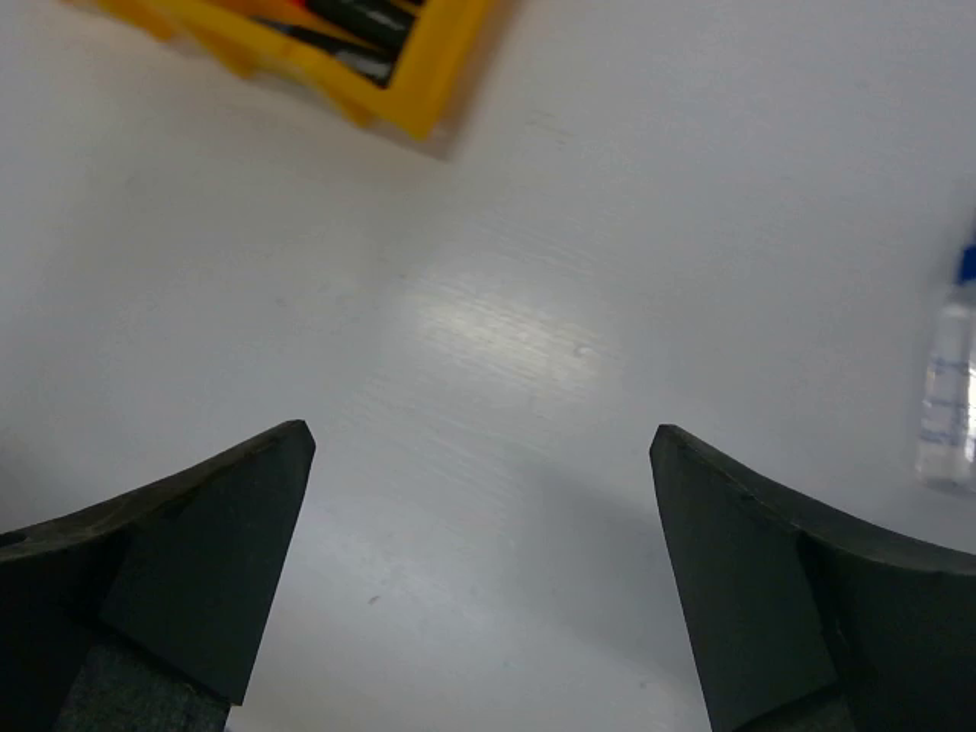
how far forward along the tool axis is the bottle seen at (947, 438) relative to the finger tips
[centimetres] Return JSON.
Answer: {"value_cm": 6.6}
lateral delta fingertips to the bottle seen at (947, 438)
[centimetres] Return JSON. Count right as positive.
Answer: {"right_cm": 20.8}
